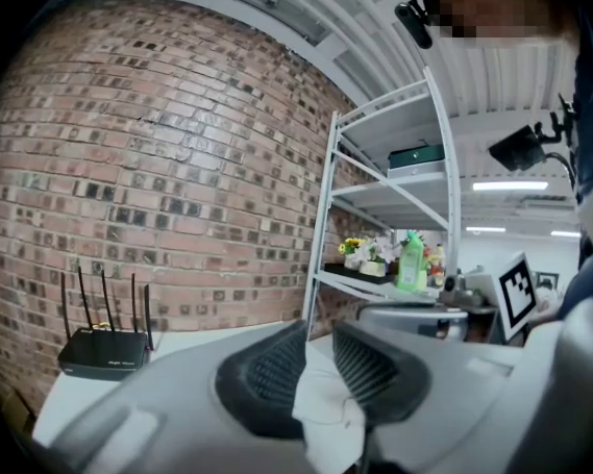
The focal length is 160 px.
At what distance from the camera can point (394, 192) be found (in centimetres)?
56.6

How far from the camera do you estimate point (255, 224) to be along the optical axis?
0.640m

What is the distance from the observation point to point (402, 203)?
2.194ft

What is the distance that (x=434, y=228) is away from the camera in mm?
916

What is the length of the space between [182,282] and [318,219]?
2.081ft

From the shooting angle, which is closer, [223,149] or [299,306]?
[223,149]

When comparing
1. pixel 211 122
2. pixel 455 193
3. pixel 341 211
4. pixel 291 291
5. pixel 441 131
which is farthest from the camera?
pixel 341 211

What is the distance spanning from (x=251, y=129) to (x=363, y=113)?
659 mm

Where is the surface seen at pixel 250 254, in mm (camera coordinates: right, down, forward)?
(-188, 72, 630)

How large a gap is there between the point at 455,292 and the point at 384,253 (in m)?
0.484

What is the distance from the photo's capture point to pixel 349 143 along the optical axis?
0.889m

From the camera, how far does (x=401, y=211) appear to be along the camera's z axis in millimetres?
800

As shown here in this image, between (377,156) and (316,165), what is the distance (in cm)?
52.8

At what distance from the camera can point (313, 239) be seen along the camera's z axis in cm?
81.5

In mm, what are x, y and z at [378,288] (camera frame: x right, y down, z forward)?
(297, 186, 503)

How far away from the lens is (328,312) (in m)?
0.901

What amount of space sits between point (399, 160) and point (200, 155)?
0.780m

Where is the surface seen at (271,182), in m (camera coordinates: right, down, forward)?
(-0.112, -0.238, 0.671)

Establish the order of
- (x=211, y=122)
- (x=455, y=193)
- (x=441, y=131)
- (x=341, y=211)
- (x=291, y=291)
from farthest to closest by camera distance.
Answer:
(x=341, y=211) > (x=291, y=291) > (x=211, y=122) > (x=441, y=131) > (x=455, y=193)

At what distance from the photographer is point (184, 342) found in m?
0.418

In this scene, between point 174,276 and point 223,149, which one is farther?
point 223,149

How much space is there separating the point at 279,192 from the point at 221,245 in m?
0.337

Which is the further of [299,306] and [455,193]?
[299,306]
